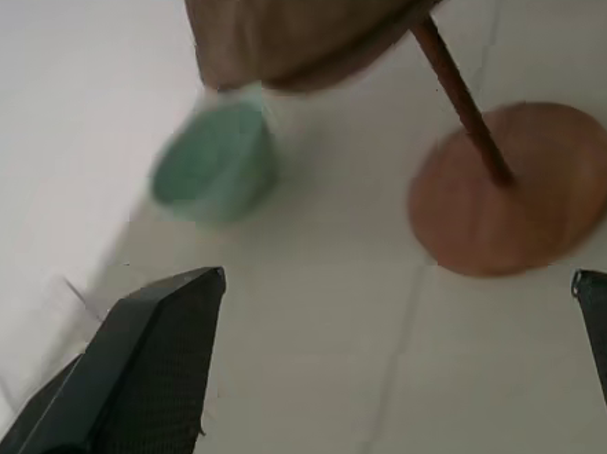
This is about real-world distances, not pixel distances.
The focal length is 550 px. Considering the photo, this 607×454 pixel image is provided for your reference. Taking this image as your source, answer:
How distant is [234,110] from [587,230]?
1.128 ft

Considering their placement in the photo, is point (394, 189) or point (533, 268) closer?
point (533, 268)

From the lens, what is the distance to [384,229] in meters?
0.407

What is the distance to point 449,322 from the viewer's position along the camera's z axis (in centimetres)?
33.2

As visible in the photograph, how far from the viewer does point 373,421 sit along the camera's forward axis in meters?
0.325

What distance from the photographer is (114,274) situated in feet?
1.974

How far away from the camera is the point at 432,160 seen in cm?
40.3

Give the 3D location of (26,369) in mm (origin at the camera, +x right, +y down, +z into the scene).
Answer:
(-294, 153, 596)

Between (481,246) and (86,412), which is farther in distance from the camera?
(481,246)

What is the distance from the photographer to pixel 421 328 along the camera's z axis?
13.45 inches

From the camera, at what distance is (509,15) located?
0.459 metres

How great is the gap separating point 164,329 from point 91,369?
0.011 meters

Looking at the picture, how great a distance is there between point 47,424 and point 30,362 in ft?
2.002

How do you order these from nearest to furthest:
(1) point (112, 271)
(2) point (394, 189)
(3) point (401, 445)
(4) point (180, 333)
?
(4) point (180, 333) < (3) point (401, 445) < (2) point (394, 189) < (1) point (112, 271)

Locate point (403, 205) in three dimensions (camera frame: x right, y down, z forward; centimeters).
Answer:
(7.7, -1.6, 40.9)

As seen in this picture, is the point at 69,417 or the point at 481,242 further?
the point at 481,242

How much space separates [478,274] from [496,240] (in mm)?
25

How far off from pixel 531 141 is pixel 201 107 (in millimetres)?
455

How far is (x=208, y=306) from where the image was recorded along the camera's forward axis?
0.308ft

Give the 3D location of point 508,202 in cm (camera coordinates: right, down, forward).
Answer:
(13.3, -1.6, 34.3)

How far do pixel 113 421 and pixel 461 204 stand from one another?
0.332 meters

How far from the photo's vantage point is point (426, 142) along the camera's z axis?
0.433 metres

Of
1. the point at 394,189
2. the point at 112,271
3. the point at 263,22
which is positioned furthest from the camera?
the point at 112,271
